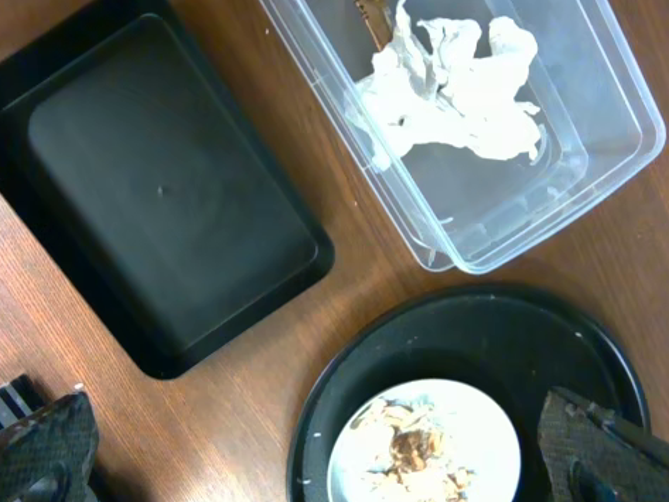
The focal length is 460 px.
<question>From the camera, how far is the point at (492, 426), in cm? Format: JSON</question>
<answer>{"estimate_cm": 44.4}</answer>
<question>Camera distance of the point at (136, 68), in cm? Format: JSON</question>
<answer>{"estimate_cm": 37.7}</answer>
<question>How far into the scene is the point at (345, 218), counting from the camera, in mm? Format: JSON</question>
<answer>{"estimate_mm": 417}</answer>
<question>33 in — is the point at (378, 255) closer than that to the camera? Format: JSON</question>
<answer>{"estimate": true}</answer>
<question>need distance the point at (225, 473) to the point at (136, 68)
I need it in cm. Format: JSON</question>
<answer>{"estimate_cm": 36.9}</answer>
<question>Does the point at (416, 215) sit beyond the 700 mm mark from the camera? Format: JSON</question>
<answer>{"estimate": false}</answer>
